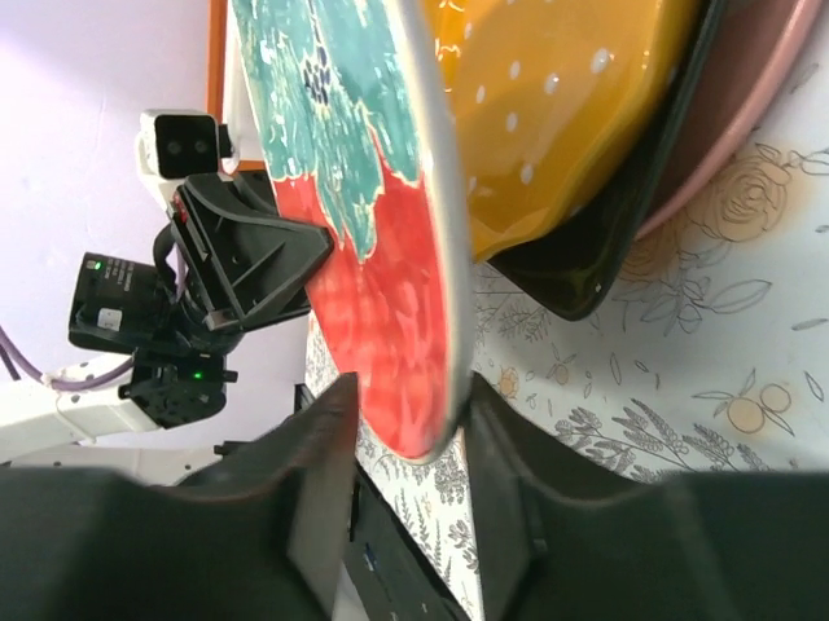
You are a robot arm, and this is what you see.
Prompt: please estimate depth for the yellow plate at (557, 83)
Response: 187 millimeters

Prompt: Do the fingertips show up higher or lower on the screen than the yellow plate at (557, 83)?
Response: Lower

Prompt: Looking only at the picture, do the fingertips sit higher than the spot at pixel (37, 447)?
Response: Yes

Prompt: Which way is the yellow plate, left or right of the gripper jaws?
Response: Right

